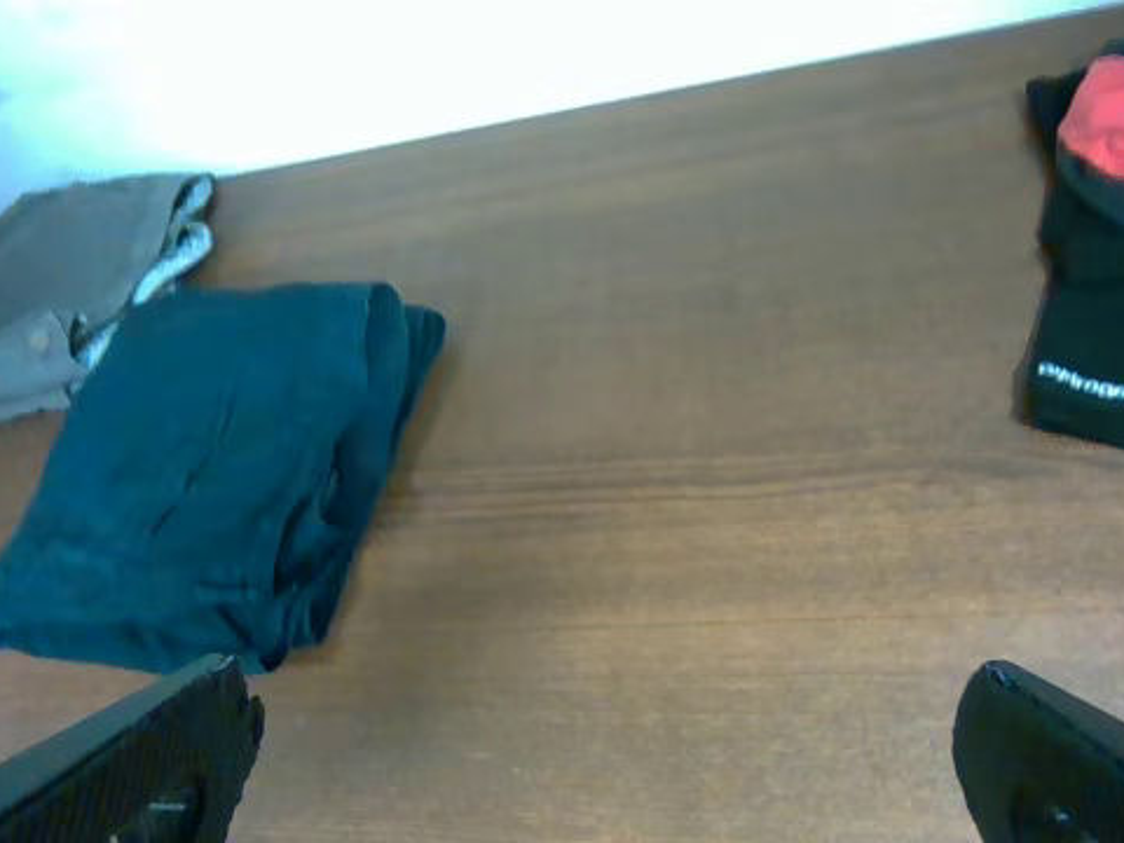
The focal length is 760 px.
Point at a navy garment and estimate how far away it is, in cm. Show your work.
Location: (176, 558)
Edges: (125, 666), (276, 290)
Apparent size = sqrt((276 - 125)^2 + (666 - 290)^2) = 405 px
Actual size: about 25.6 cm
Depth = focal length * actual size / apparent size = 760 * 25.6 / 405 = 48.0 cm
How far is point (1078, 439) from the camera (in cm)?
39.9
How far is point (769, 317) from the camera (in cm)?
49.6
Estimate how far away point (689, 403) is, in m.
0.471
